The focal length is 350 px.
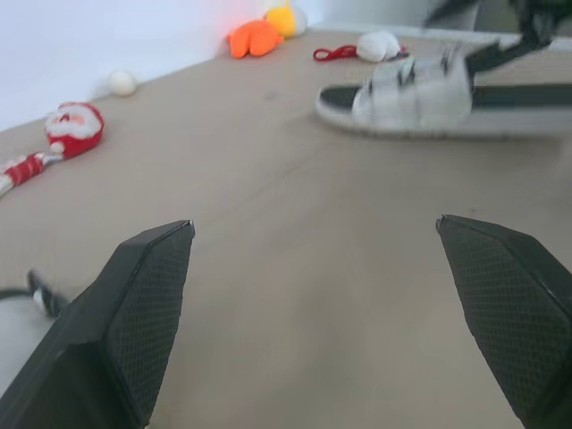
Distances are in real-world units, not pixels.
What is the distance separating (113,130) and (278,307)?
372 millimetres

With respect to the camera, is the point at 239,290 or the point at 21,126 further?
the point at 21,126

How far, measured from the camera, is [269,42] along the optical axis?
0.68 metres

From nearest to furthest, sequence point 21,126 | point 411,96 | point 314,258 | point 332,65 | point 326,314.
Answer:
point 326,314
point 314,258
point 411,96
point 21,126
point 332,65

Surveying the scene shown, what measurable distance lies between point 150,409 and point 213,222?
205 mm

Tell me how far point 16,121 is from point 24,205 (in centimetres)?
25.3

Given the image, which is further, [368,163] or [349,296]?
[368,163]

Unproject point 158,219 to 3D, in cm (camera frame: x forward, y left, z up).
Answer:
(28.4, 10.4, -0.7)

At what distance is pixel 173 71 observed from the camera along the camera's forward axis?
2.117ft

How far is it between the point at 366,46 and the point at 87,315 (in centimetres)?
61.3

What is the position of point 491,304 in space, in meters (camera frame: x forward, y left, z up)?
(0.078, -0.046, -0.021)

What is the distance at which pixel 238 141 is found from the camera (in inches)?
15.22

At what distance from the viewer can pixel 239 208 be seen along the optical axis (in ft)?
0.93

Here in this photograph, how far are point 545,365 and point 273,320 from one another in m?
0.14

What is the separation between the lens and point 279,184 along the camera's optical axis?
0.31 m

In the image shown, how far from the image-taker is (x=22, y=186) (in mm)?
355

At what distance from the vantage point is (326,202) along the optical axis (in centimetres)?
27.9

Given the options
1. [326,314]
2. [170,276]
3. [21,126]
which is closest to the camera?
[170,276]

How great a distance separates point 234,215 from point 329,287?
104 millimetres

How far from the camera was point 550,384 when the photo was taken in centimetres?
6.2

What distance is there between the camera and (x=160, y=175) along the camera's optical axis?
1.132 feet

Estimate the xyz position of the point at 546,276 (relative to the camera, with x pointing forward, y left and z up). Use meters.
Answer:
(0.065, -0.048, -0.012)

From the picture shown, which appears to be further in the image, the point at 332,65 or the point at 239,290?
the point at 332,65
